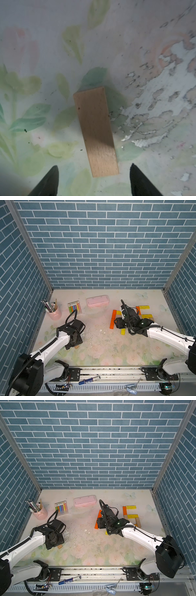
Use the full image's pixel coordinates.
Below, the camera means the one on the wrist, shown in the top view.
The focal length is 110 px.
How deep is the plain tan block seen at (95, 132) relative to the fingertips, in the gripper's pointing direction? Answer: 2.0 centimetres forward.
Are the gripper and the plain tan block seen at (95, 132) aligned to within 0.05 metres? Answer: yes
